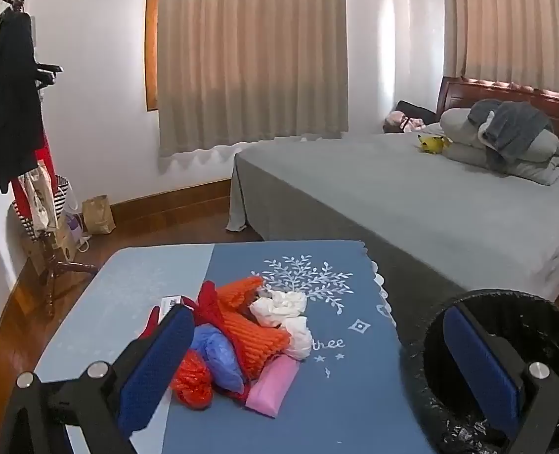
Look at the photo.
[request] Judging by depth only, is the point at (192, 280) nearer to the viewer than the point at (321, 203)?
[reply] yes
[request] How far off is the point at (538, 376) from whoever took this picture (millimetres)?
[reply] about 52 mm
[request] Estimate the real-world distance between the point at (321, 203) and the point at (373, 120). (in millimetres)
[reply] about 2230 mm
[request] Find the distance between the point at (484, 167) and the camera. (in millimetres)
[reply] about 1392 mm
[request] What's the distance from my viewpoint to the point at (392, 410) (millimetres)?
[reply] about 290 mm
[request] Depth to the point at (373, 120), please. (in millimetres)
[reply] about 2906 mm
